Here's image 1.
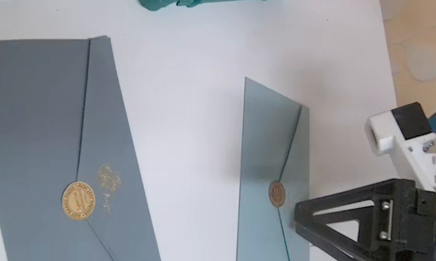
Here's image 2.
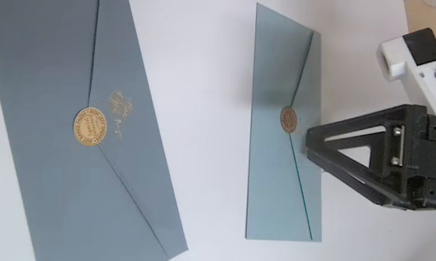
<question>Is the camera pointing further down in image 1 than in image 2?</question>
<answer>no</answer>
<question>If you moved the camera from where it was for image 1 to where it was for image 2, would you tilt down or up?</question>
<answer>down</answer>
